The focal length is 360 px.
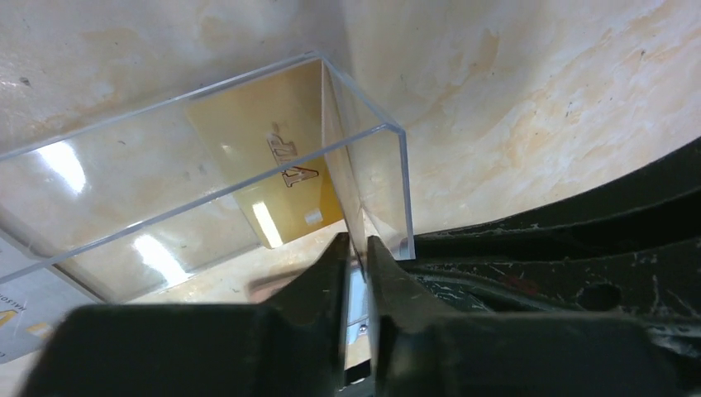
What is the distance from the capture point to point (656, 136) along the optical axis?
0.28 m

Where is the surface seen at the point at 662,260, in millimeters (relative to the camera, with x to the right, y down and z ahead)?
(67, 13, 77)

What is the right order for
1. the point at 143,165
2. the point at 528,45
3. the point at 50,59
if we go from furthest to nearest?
the point at 528,45, the point at 143,165, the point at 50,59

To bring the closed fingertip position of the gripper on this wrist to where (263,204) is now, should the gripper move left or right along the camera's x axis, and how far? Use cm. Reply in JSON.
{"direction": "left", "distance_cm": 4.4}

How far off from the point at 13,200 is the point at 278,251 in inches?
4.42

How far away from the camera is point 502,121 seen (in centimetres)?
20.1

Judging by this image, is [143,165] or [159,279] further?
[159,279]

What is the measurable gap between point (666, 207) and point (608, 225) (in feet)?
0.04

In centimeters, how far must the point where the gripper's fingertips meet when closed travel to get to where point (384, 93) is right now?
6.9

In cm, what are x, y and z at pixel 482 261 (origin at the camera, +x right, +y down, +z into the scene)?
(4.1, 2.1, 11.7)

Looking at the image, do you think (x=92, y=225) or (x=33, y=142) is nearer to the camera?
(x=33, y=142)

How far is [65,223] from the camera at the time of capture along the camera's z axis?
143mm

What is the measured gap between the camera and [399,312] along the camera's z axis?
2.83 inches

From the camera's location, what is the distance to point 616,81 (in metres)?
0.22

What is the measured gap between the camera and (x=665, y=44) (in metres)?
0.21

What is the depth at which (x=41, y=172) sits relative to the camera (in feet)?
0.42

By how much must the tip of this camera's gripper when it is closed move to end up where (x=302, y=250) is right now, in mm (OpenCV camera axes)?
(-32, 11, 59)

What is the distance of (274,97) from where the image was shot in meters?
0.14

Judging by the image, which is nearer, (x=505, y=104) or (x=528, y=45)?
(x=528, y=45)

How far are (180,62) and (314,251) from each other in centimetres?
12.4

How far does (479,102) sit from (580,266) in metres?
0.12

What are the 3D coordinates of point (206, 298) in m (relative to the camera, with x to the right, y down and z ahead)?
(-0.086, 0.058, 0.204)

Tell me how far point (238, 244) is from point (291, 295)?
0.11 m

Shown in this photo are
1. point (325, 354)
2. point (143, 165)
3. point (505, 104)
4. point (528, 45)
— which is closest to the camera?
point (325, 354)

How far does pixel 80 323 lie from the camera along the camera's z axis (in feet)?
0.11

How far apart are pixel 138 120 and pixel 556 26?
0.19m

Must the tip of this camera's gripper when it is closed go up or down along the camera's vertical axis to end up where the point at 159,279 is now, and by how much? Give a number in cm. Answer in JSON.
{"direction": "down", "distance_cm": 2.2}
